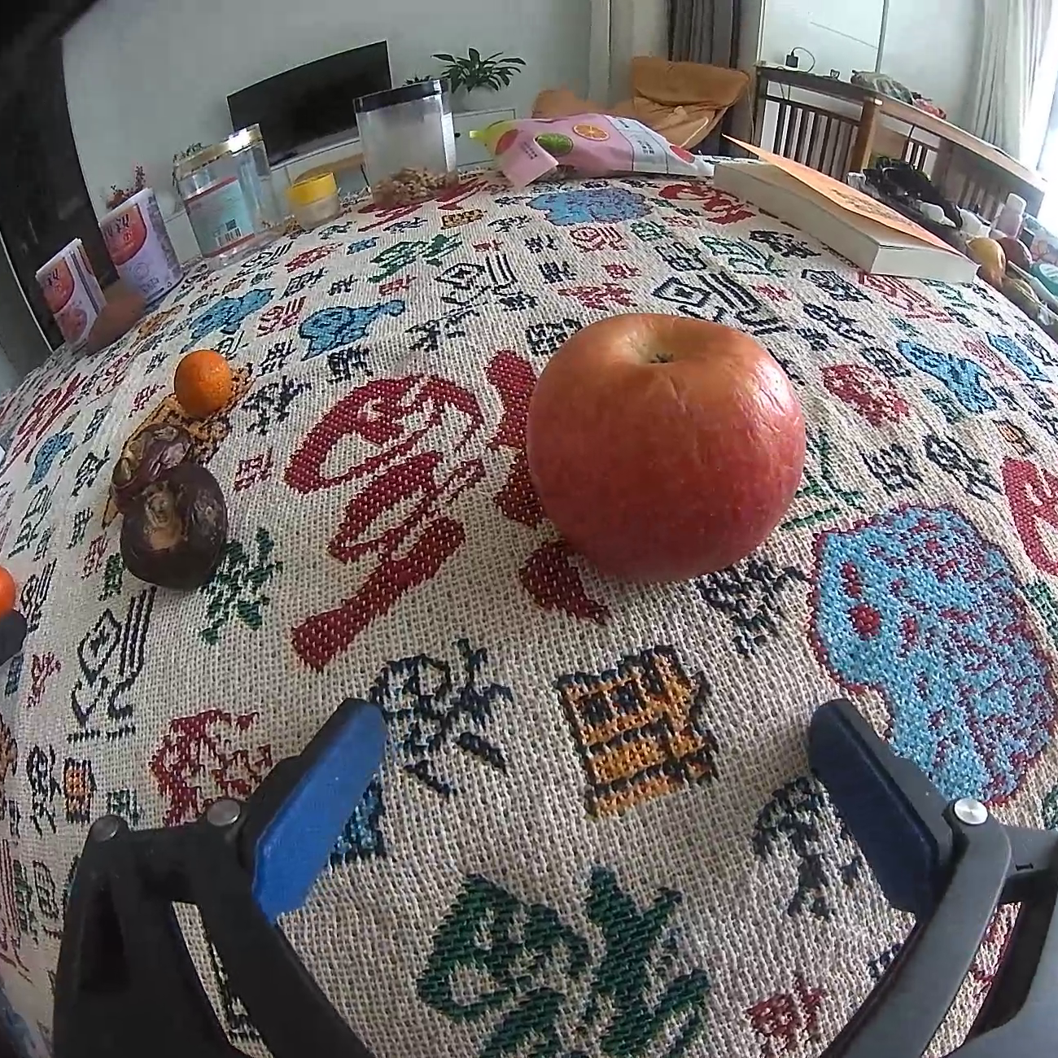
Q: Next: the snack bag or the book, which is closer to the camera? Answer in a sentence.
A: When the snack bag and the book are compared by distance to the camera, the closer is the book.
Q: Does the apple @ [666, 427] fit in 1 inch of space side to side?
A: no
